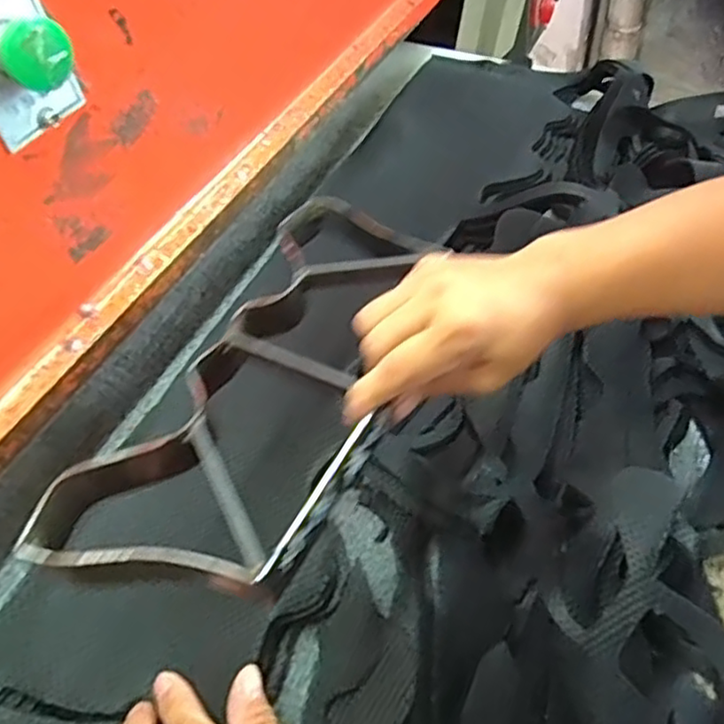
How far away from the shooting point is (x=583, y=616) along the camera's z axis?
1.195ft

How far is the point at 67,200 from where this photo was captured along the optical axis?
0.449 metres

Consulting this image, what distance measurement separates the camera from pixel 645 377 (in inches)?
19.73

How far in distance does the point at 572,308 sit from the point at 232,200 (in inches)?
12.73

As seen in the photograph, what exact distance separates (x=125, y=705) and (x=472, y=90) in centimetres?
65.2

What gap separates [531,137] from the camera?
677 mm

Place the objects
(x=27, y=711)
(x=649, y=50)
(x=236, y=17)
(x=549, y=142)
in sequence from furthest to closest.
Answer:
(x=649, y=50)
(x=549, y=142)
(x=236, y=17)
(x=27, y=711)

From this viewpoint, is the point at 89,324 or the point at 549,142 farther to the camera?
the point at 549,142

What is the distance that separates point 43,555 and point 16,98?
0.247 metres

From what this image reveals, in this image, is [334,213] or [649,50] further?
[649,50]

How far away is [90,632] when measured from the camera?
42.2 cm

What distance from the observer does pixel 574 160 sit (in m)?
0.617

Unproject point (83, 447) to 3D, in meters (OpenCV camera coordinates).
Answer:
(-0.198, 0.058, 0.531)

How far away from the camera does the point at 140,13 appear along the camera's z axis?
44.1 centimetres

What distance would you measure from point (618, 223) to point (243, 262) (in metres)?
0.371

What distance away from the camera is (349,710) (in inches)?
15.40

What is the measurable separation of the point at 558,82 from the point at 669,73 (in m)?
1.435

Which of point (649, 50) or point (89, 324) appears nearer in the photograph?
point (89, 324)

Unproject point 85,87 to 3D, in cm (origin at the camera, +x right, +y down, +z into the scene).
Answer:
(-17.0, -17.6, 42.7)

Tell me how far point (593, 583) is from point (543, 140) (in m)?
0.475

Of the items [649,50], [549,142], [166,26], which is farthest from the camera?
[649,50]

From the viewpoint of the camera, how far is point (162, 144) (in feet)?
1.641

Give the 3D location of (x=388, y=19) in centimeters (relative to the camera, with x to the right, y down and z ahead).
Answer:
(3.3, -40.3, 73.1)
